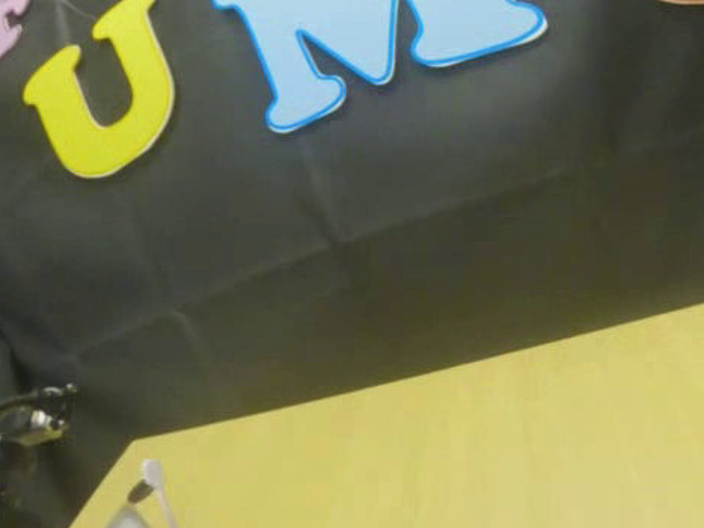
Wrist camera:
**Question:** Hey, which is nearer the camera, the point at (118, 442) or the point at (232, 481)?
(A) the point at (232, 481)
(B) the point at (118, 442)
**Answer:** A

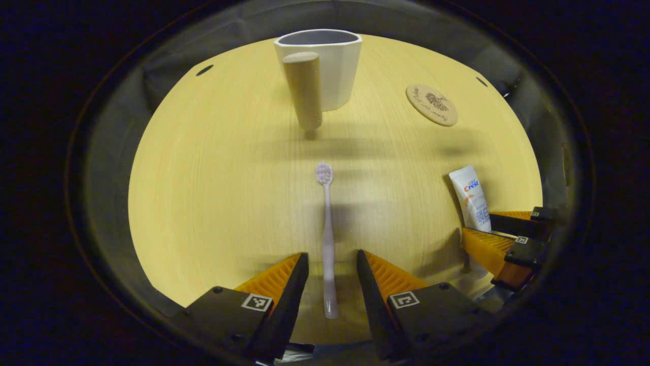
**Question:** Hey, which is nearer the camera, the toothbrush at (328, 239) or the desk at (213, 177)?
(A) the toothbrush
(B) the desk
**Answer:** A

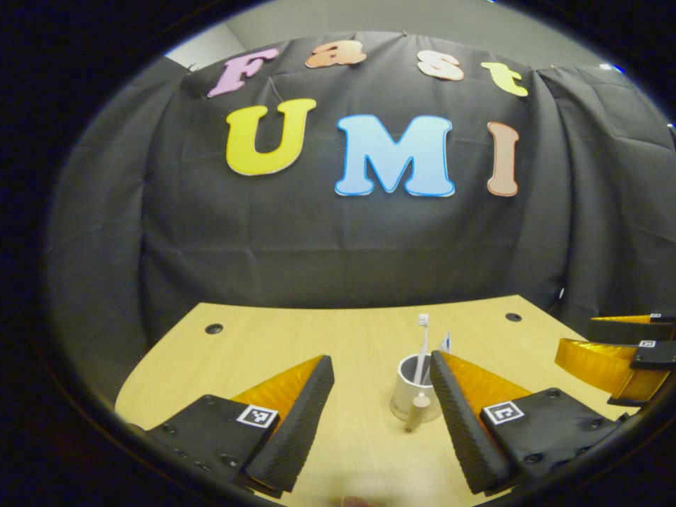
**Question:** Hey, which is nearer the camera, the point at (260, 373) or the point at (535, 225)?
(A) the point at (260, 373)
(B) the point at (535, 225)
**Answer:** A

